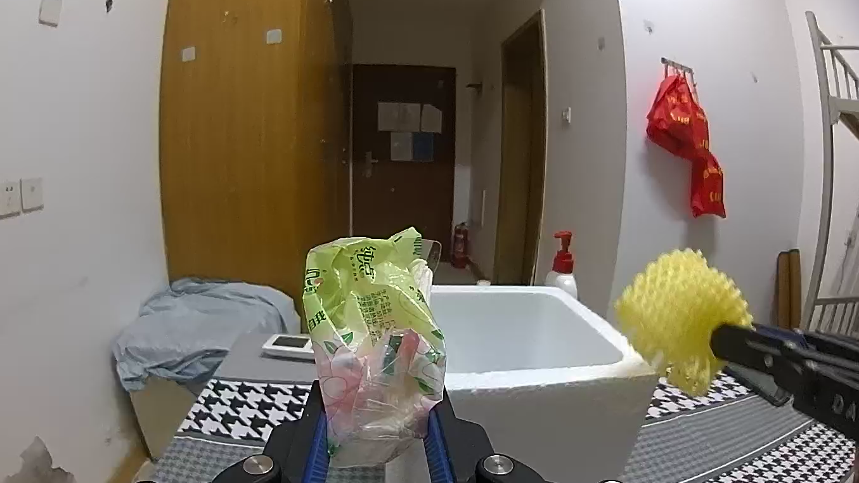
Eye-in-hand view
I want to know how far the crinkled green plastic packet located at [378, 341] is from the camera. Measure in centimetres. I'd say 11.2 cm.
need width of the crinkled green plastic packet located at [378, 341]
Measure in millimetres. About 38 mm.
